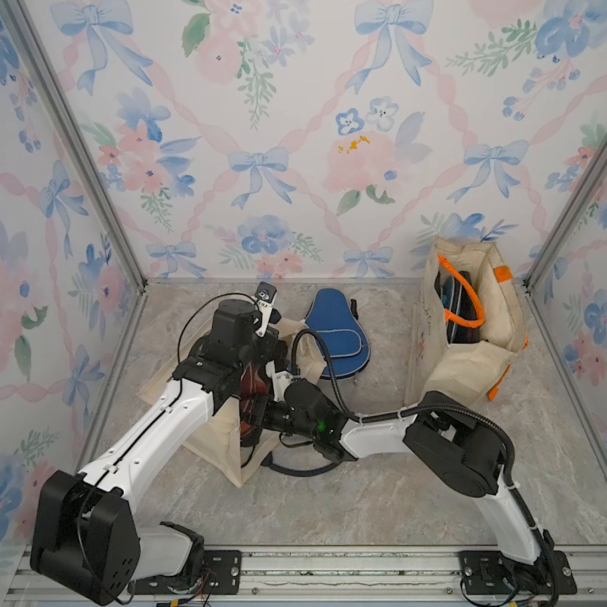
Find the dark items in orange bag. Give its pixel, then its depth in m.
(456, 299), 0.932 m
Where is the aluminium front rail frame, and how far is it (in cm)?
(263, 577), 76.5 cm
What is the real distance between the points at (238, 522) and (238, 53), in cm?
92.7
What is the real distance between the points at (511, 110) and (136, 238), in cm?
97.8
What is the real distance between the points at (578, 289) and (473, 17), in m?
0.68
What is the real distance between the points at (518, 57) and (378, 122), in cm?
29.1
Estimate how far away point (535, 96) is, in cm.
86.5
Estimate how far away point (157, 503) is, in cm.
83.5
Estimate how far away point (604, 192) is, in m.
0.97
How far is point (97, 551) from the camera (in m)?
0.40
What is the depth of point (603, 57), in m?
0.80
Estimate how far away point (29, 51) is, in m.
0.76
